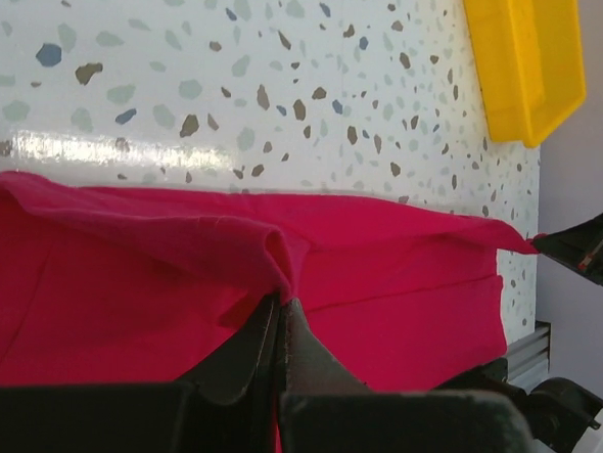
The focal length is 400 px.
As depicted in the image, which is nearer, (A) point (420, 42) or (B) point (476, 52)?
(A) point (420, 42)

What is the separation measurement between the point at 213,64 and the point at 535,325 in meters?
0.757

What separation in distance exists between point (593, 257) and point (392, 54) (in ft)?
1.050

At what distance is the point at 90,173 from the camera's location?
26.1 centimetres

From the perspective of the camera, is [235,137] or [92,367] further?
[235,137]

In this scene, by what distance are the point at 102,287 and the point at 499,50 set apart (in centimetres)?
54.6

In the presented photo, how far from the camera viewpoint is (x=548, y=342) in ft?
2.507

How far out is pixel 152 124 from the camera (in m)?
0.285

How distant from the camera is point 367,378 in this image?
1.400ft

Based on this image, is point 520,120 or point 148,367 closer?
point 148,367

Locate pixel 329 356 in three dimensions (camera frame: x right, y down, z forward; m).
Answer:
(0.006, 0.029, 0.088)

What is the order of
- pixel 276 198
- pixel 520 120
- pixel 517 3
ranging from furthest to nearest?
1. pixel 517 3
2. pixel 520 120
3. pixel 276 198

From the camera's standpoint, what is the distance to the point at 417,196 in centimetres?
48.8

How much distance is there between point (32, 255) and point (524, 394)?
1.891 ft

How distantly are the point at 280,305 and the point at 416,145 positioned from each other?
40.3cm

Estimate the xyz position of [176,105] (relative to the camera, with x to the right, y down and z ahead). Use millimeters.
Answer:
(-93, -89, 296)

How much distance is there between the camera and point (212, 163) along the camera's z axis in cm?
31.5

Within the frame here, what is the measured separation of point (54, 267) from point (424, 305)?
401mm

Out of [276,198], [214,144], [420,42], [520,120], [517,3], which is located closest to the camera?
[214,144]

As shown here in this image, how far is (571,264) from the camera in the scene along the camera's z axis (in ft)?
1.529

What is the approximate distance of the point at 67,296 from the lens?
9.68 inches

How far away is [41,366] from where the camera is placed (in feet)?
0.775

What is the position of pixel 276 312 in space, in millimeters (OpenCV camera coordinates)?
(-8, 26, 120)
